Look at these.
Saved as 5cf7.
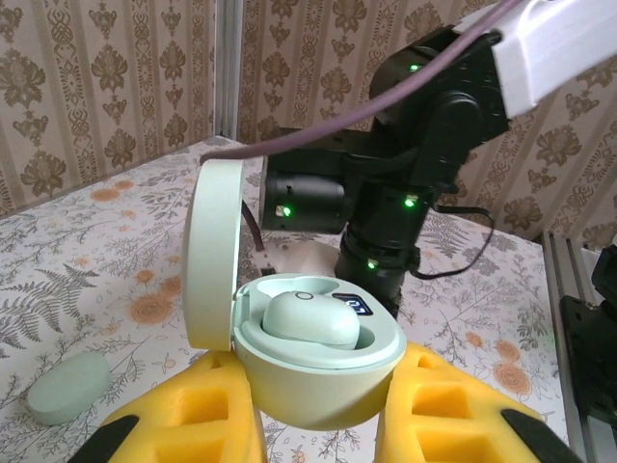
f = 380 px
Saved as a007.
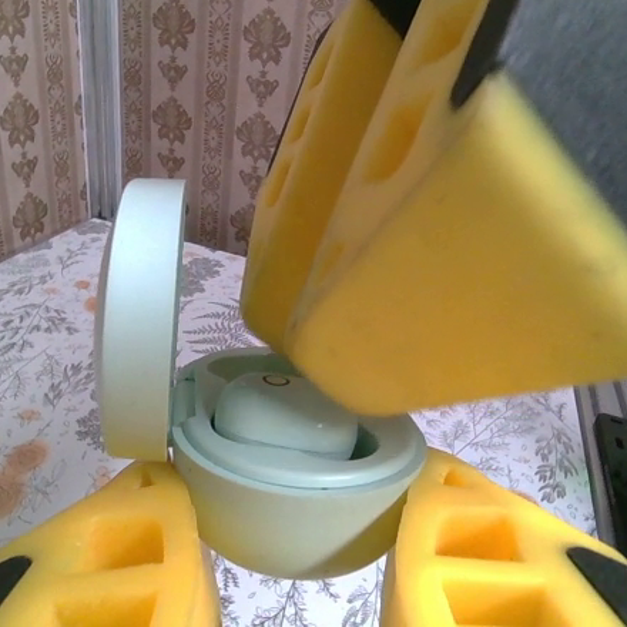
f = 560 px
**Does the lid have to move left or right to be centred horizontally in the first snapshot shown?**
right

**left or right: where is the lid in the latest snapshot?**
left

